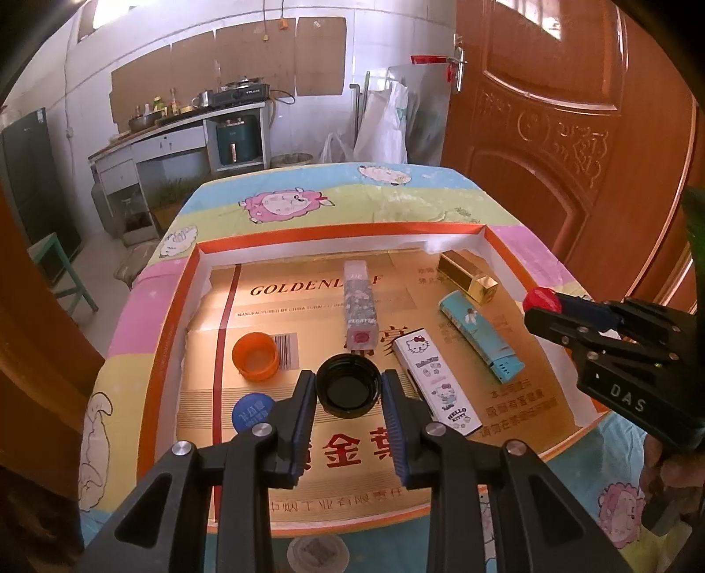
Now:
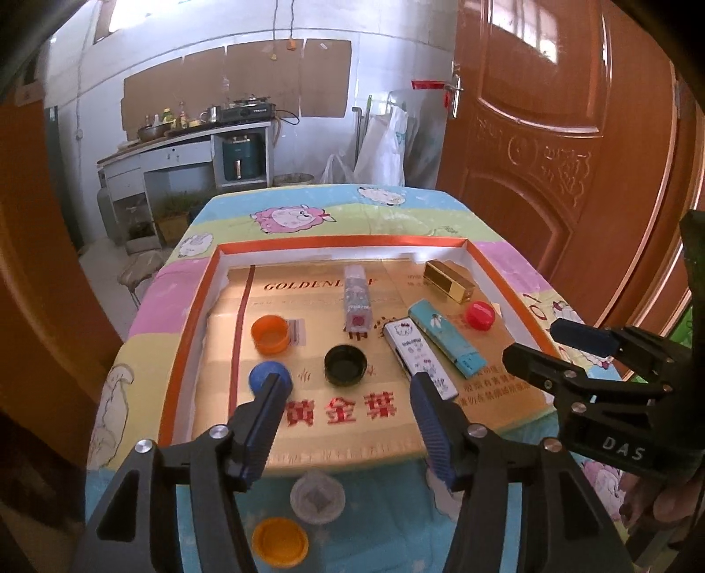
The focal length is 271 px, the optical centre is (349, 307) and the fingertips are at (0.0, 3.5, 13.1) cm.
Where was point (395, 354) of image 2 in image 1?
[407, 376]
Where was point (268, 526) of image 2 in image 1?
out of view
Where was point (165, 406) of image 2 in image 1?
[141, 446]
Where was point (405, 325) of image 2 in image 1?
[419, 340]
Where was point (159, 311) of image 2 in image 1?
[137, 327]
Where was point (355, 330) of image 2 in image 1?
[359, 348]
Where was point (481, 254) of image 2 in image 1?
[500, 242]
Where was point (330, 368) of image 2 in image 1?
[330, 392]
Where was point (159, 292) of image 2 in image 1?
[138, 301]
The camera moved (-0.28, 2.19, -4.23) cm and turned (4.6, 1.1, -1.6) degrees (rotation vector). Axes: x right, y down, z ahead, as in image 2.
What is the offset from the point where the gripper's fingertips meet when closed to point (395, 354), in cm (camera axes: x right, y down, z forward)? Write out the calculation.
In image 1: (407, 376)
Lens distortion: small
With the camera's turn undone = (407, 376) rotated by (-4.6, -1.1, 1.6) degrees = (401, 401)
Parallax in y = 401 - 354 = 47 px
Pixels from centre = 401 - 307 = 94 px
Depth = (focal length * move down - pixels from centre * move ahead) / parallax = (271 * 2.19 - 94 * (-4.23)) / 47 = (593.49 - (-397.62)) / 47 = 991.11 / 47 = 21.1 cm
Right of the camera = (x - centre x) * depth / focal length = (395 - 349) * 21.1 / 271 = 3.6 cm
Down from the camera = (y - centre y) * depth / focal length = (354 - 307) * 21.1 / 271 = 3.7 cm
From the fingertips = (right, down, depth) - fingertips = (3.6, 3.7, 21.1) - (0.0, 3.5, 13.1) = (3.6, 0.2, 8.0) cm
Between the fingers? no
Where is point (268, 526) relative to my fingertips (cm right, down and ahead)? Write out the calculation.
In image 1: out of view, so can't triangulate
Depth by eye ~ 10.6 cm
Right of the camera ~ -4.4 cm
Down from the camera ~ 11.9 cm
From the fingertips = (right, down, depth) - fingertips = (-4.4, 11.9, 10.6) - (0.0, 3.5, 13.1) = (-4.4, 8.4, -2.5) cm
Between the fingers? no
